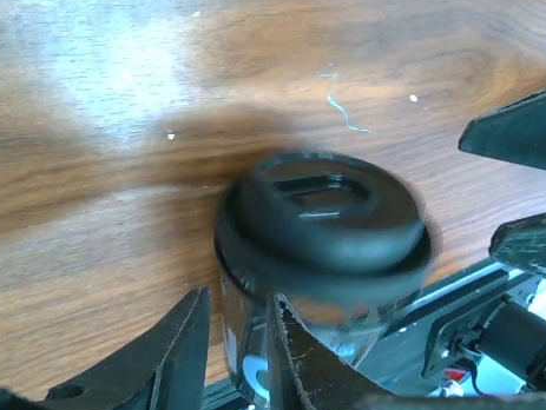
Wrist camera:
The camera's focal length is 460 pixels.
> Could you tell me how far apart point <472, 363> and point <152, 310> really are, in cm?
Straight line: 38.7 centimeters.
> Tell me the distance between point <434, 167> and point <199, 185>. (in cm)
I'd say 18.0 centimeters.
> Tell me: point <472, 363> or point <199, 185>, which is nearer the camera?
Point <199, 185> is closer to the camera.
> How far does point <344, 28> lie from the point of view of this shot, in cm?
I'd say 21.6 centimeters.
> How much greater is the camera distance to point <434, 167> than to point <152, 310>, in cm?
That's about 9.6 centimeters.
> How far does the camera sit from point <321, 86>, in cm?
Estimated at 22.2 centimeters.
